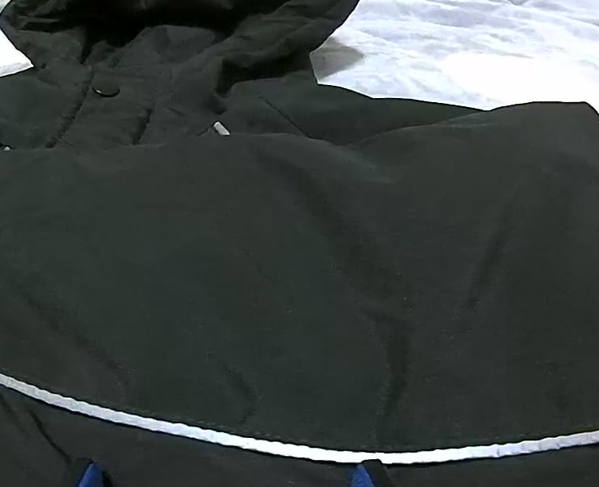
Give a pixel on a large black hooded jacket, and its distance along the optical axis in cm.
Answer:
[231, 256], 14.2 cm

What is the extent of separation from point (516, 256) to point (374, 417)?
0.066 m

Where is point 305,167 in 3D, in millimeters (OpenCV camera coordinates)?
(2, -25, 163)

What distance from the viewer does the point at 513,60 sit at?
0.413 metres

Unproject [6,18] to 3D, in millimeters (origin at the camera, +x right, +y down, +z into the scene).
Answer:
(-229, -201, 339)

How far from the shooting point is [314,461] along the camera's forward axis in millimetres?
110

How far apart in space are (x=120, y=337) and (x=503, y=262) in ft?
0.363

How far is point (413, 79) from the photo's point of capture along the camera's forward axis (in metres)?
0.335

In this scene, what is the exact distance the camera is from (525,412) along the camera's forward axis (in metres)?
0.117

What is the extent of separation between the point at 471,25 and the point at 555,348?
1.573 feet

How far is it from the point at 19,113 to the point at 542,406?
281 mm

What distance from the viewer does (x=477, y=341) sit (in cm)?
12.8

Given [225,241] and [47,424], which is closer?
[47,424]

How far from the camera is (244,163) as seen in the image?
6.53 inches

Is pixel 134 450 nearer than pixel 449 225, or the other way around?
pixel 134 450

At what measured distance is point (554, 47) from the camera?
0.470 m

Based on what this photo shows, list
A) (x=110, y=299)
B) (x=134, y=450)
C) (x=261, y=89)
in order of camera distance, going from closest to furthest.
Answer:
1. (x=134, y=450)
2. (x=110, y=299)
3. (x=261, y=89)

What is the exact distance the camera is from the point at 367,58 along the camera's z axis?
37.4 centimetres
